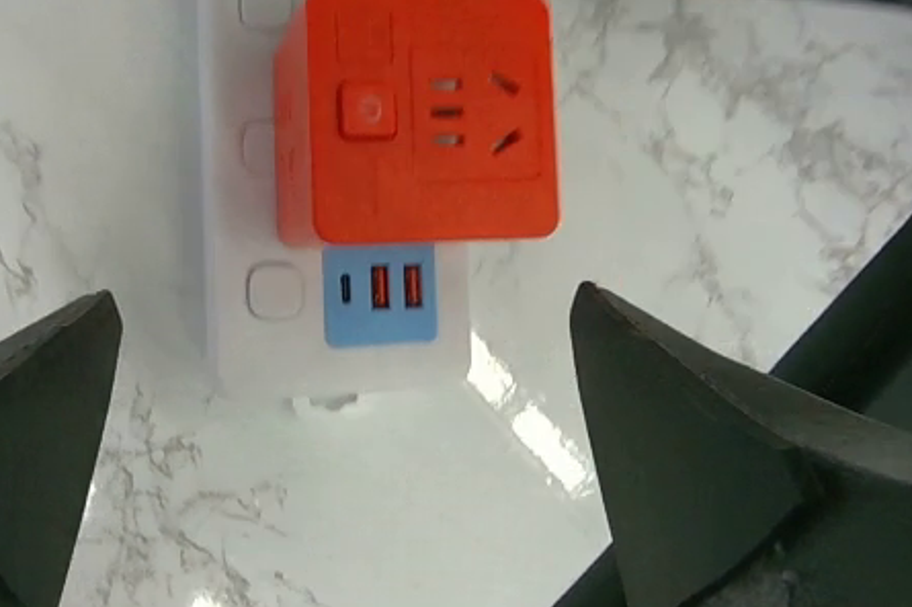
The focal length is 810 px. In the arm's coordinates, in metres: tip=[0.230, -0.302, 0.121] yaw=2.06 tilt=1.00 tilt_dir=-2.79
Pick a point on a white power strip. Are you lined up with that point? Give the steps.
White power strip: pixel (269, 351)
Going straight down, the gripper lands at: (289, 307)
Gap right in the image ≈ -0.006 m
Gap up in the image ≈ -0.013 m
Image right, in the arm's axes = (cos(yaw), sin(yaw)) = (cos(2.06), sin(2.06)) = (-0.470, 0.883)
Image up, in the arm's axes = (-sin(yaw), cos(yaw)) = (-0.883, -0.470)
Move = gap right × image right + gap up × image up = -0.006 × (-0.470, 0.883) + (-0.013) × (-0.883, -0.470) = (0.014, 0.001) m
Target = tip + move = (0.230, -0.302) + (0.014, 0.001) = (0.244, -0.301) m
Distance to move = √(0.014² + 0.001²) = 0.014 m
Lined up (within 0.02 m)? 0.014 < 0.02, so yes
